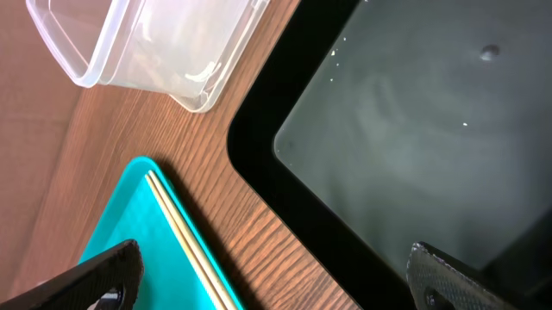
(1) The teal tray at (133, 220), left or right of the fingertips, and how much? Round it. Write numbers in words.
Solution: Seventeen centimetres left
(2) In the gripper's camera frame: up or down to point at the wooden chopstick at (194, 261)?
Solution: Down
(3) Along the direction of approach, how far does the wooden chopstick at (194, 261) lie ahead of the tips? Round it. Write numbers in words.
Solution: Twelve centimetres
(4) For alignment with the wooden chopstick at (194, 261), is a rightward move of the end effector required? Answer yes or no.
Solution: No
